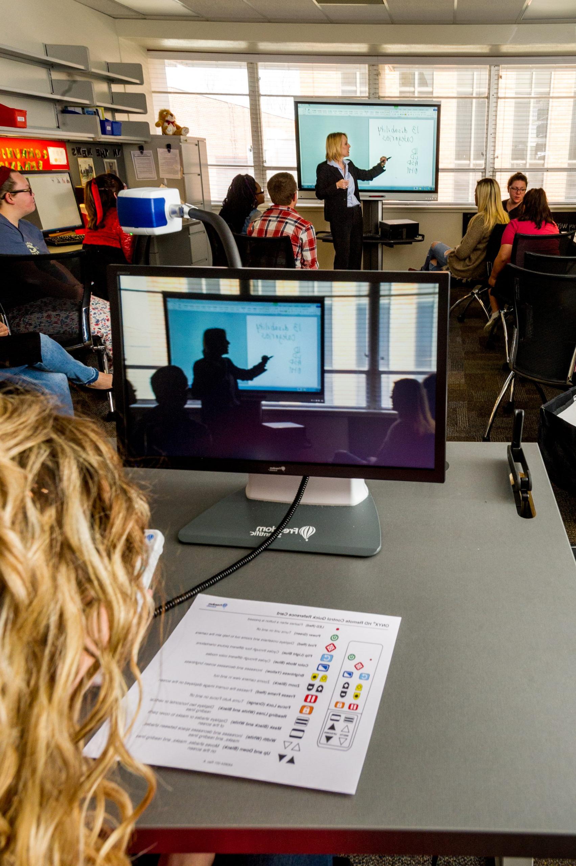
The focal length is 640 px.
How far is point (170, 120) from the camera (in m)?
6.375
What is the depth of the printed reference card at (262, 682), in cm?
70.5
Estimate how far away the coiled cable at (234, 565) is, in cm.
93.4
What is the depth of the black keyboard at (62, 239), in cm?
487.5
